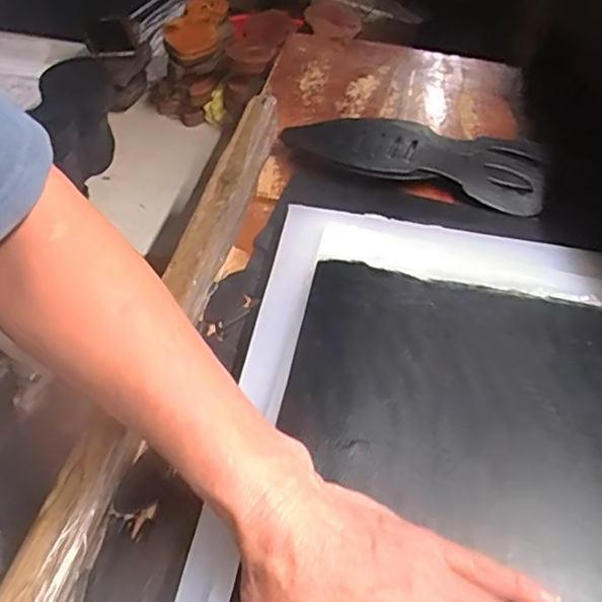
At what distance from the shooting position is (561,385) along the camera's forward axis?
414mm

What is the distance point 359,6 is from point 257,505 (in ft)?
7.18

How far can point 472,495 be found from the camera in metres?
0.35

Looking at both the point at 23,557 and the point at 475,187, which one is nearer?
the point at 23,557

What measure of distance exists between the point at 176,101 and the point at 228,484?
3.121 feet

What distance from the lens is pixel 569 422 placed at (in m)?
0.39

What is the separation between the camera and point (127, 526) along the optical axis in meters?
0.37

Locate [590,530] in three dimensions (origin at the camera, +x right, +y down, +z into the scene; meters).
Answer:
(0.162, 0.128, 0.333)

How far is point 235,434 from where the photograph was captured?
0.30 m

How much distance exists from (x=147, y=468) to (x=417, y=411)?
180mm

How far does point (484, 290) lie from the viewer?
0.48m

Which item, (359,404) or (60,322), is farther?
(359,404)

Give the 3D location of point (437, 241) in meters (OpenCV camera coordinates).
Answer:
(0.123, -0.053, 0.535)

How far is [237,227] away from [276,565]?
364 millimetres

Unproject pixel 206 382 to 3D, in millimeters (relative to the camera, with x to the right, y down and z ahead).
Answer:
(-50, 43, 312)

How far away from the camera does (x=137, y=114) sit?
1125 mm

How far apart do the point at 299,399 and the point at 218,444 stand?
4.11 inches

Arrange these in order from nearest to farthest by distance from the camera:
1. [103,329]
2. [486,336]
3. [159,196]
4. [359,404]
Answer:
[103,329] < [359,404] < [486,336] < [159,196]

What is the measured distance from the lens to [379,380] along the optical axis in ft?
1.31

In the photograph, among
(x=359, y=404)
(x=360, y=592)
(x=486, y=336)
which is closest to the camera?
(x=360, y=592)

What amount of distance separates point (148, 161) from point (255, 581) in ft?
2.81

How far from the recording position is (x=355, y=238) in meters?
0.52

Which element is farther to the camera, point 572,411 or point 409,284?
point 409,284
